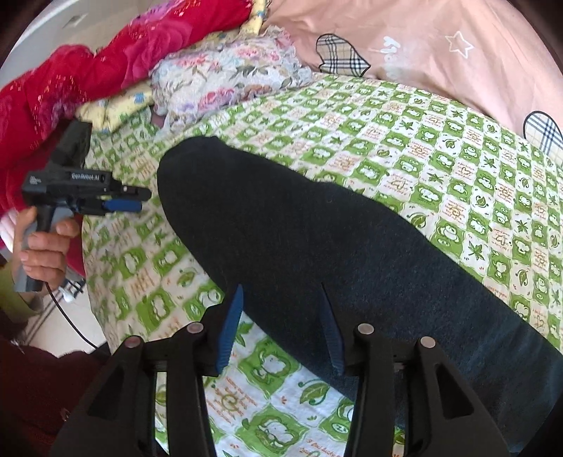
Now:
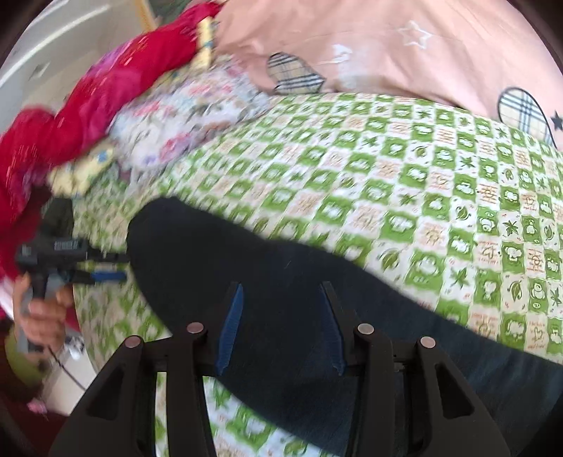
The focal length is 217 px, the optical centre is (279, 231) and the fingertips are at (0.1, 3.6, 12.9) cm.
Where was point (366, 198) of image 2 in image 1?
[399, 169]
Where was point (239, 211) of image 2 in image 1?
[278, 159]
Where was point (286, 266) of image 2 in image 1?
[329, 201]
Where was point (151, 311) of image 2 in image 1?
[174, 237]
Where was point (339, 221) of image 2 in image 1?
[374, 182]
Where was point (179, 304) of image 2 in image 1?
[207, 232]
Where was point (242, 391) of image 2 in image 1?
[265, 324]
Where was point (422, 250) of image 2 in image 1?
[445, 219]
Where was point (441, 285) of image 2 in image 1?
[461, 251]
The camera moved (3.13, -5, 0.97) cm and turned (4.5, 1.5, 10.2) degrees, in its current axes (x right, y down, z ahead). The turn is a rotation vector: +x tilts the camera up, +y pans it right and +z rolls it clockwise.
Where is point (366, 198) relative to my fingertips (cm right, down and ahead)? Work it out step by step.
Same point in image 1: (399, 169)
Lens distortion: too large to triangulate
Depth ≈ 25.1 cm
Right of the camera ≈ 10.8 cm
Down from the camera ≈ -4.1 cm
From the fingertips = (right, down, depth) - fingertips = (10.8, -4.1, 25.1) - (0.1, 3.6, 12.9) = (10.7, -7.7, 12.2) cm
If I closed now, would that point be between the fingertips? no
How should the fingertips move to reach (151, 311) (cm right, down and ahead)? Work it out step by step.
Same point in image 1: (174, 237)
Lens distortion: too large to triangulate
Depth ≈ 22.5 cm
Right of the camera ≈ -16.0 cm
Down from the camera ≈ 10.0 cm
From the fingertips = (right, down, depth) - fingertips = (-16.0, 10.0, 22.5) - (0.1, 3.6, 12.9) = (-16.1, 6.4, 9.6) cm
If I closed now, would that point be between the fingertips? no
